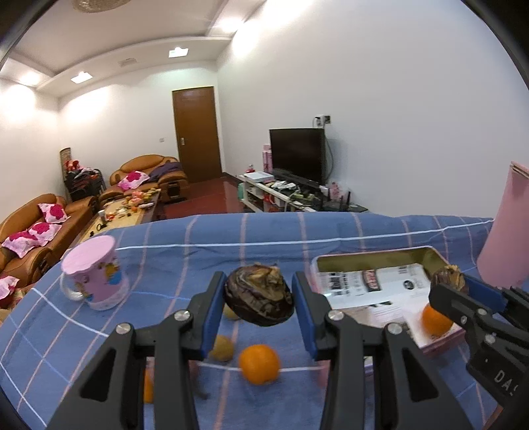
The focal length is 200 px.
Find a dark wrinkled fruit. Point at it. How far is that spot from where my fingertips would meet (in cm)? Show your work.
Where the fingertips would meet: pixel (258, 278), depth: about 13.1 cm
Dark wrinkled fruit: pixel (258, 294), depth: about 9.9 cm
Forward = object depth - fingertip depth = 9.9 - 13.1 = -3.2 cm
Right of the fingertips: about 0.0 cm
Down from the fingertips: about 0.0 cm
Distance = sqrt(forward^2 + right^2 + down^2) = sqrt((-3.2)^2 + 0.0^2 + 0.0^2) = 3.2 cm
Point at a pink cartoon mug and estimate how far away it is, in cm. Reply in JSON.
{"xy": [91, 266], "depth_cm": 19.0}
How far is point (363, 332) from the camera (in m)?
0.068
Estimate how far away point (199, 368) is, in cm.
15.9
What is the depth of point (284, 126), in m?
1.971
